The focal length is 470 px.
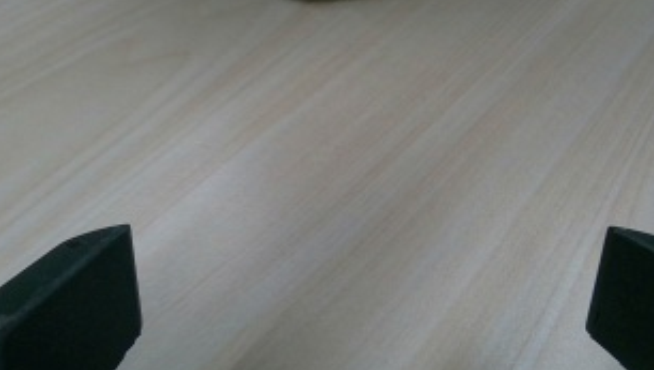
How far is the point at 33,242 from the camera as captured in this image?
0.133 m

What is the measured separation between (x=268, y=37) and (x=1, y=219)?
0.368 ft

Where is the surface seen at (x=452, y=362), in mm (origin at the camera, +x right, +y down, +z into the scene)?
(34, 48, 123)

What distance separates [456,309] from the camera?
131 mm

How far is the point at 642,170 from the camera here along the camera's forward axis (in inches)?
6.33

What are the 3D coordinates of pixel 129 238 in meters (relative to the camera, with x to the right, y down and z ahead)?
(-0.034, 0.009, 0.079)

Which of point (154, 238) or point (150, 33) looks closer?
point (154, 238)

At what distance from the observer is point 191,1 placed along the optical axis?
0.195 metres

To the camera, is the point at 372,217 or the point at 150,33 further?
the point at 150,33

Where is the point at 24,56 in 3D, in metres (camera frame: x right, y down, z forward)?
(-0.112, -0.048, 0.173)

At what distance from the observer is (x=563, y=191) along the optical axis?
0.154 meters

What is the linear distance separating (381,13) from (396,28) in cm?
1.0

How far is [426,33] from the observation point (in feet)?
0.630

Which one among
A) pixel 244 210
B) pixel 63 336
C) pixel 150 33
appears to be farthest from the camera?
pixel 150 33

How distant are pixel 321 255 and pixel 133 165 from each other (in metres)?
0.068

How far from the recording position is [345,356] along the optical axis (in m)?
0.122

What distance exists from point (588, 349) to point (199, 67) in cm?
15.7

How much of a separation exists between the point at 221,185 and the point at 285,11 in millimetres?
86

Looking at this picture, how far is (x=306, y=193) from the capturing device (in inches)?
5.83

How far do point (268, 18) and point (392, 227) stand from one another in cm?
10.4

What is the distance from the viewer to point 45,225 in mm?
137

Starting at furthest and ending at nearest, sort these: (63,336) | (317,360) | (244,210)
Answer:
(244,210), (317,360), (63,336)

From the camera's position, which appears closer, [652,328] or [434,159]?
[652,328]
